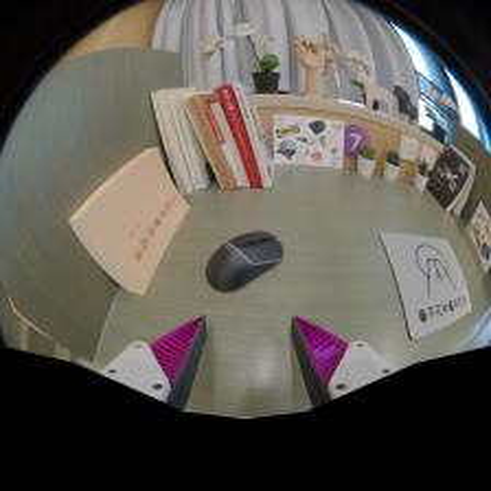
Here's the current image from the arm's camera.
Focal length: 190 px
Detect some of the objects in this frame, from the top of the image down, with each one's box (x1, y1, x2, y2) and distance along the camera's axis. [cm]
- red book: [217, 83, 263, 189], 28.3 cm
- white book: [232, 83, 274, 189], 31.1 cm
- white book: [167, 88, 210, 189], 36.7 cm
- white book: [151, 90, 193, 195], 37.2 cm
- brown book: [184, 92, 237, 191], 28.4 cm
- white book: [210, 103, 250, 186], 37.5 cm
- sticker sheet: [274, 114, 344, 169], 45.7 cm
- purple round card: [344, 125, 373, 160], 42.0 cm
- small potted plant: [357, 145, 377, 178], 42.1 cm
- beige book: [70, 147, 189, 294], 23.8 cm
- small potted plant: [384, 149, 401, 182], 40.5 cm
- black computer mouse: [206, 232, 283, 292], 23.7 cm

